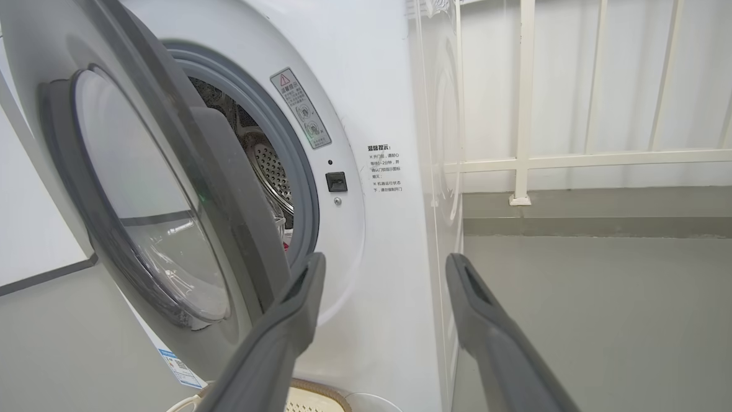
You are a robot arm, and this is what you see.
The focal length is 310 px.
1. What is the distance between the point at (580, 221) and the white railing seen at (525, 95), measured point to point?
Just about 48.5 centimeters.
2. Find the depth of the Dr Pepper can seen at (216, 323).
I can't find the Dr Pepper can in this picture.
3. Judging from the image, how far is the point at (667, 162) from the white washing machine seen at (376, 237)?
My estimate is 123.0 centimeters.
